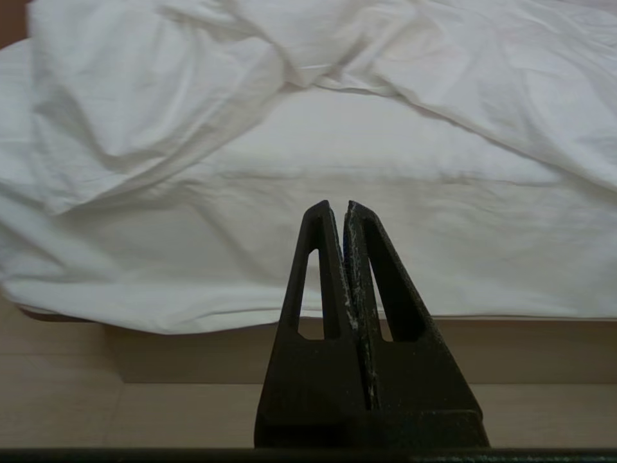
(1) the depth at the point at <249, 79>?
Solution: 45cm
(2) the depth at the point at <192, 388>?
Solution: 81cm
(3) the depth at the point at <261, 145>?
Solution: 48cm
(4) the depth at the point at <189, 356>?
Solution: 76cm
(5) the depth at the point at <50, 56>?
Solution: 42cm
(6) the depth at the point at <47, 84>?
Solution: 43cm
